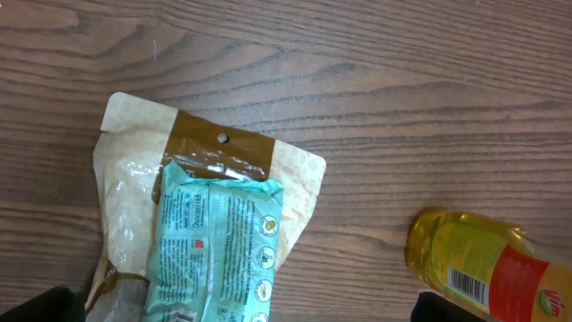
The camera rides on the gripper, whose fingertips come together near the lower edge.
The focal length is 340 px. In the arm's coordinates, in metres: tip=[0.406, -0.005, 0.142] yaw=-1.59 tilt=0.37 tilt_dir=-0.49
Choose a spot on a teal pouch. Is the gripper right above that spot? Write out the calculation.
Teal pouch: at (216, 269)
Going straight down, the gripper lands at: (208, 222)
Offset right in the image ≈ 0.004 m
Offset up in the image ≈ -0.028 m
Image right, in the arm's axes = (cos(yaw), sin(yaw)) = (cos(-1.59), sin(-1.59)) = (-0.019, -1.000)
Image up, in the arm's axes = (-sin(yaw), cos(yaw)) = (1.000, -0.019)
Move = offset right × image right + offset up × image up = 0.004 × (-0.019, -1.000) + (-0.028) × (1.000, -0.019) = (-0.028, -0.003) m
Goal = tip + move = (0.406, -0.005) + (-0.028, -0.003) = (0.378, -0.008) m
Length of the move = √((-0.028)² + (-0.003)²) = 0.028 m
Lined up (within 0.02 m)? 0.028 ≥ 0.02, so no
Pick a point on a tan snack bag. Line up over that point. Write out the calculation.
Tan snack bag: at (133, 196)
Going straight down, the gripper lands at: (208, 222)
Offset right in the image ≈ -0.045 m
Offset up in the image ≈ 0.013 m
Image right, in the arm's axes = (cos(yaw), sin(yaw)) = (cos(-1.59), sin(-1.59)) = (-0.019, -1.000)
Image up, in the arm's axes = (-sin(yaw), cos(yaw)) = (1.000, -0.019)
Move = offset right × image right + offset up × image up = -0.045 × (-0.019, -1.000) + 0.013 × (1.000, -0.019) = (0.014, 0.045) m
Goal = tip + move = (0.406, -0.005) + (0.014, 0.045) = (0.420, 0.040) m
Length of the move = √(0.014² + 0.045²) = 0.047 m
Already lined up (within 0.02 m)? 0.047 ≥ 0.02, so no
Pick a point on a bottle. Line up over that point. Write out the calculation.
Bottle: at (493, 277)
Going straight down, the gripper lands at: (208, 222)
Offset right in the image ≈ 0.167 m
Offset up in the image ≈ -0.032 m
Image right, in the arm's axes = (cos(yaw), sin(yaw)) = (cos(-1.59), sin(-1.59)) = (-0.019, -1.000)
Image up, in the arm's axes = (-sin(yaw), cos(yaw)) = (1.000, -0.019)
Move = offset right × image right + offset up × image up = 0.167 × (-0.019, -1.000) + (-0.032) × (1.000, -0.019) = (-0.035, -0.166) m
Goal = tip + move = (0.406, -0.005) + (-0.035, -0.166) = (0.371, -0.171) m
Length of the move = √((-0.035)² + (-0.166)²) = 0.170 m
Already lined up (within 0.02 m)? 0.170 ≥ 0.02, so no
